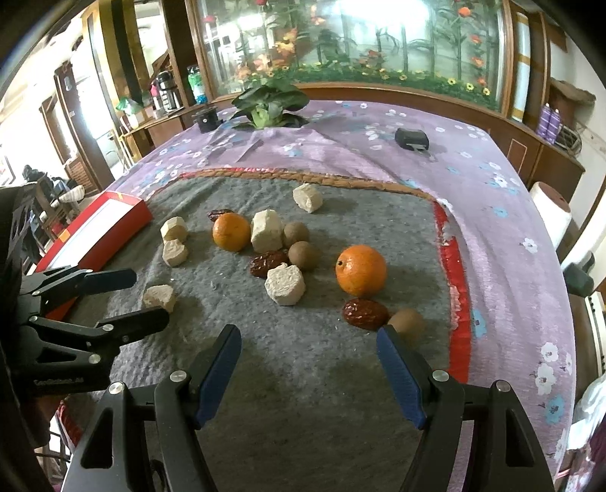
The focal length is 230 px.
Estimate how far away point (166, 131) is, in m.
1.26
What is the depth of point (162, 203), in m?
0.28
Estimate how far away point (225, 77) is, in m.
1.07
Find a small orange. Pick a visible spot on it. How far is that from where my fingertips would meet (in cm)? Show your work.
Where the fingertips would meet: at (307, 333), depth ≈ 12.9 cm
Small orange: at (230, 229), depth ≈ 18.3 cm
Forward = object depth - fingertip depth = 18.3 - 12.9 = 5.4 cm
Right of the fingertips ≈ -6.3 cm
Down from the fingertips ≈ -6.9 cm
Total distance = √(forward² + right² + down²) = √(5.4² + (-6.3)² + (-6.9)²) = 10.8 cm
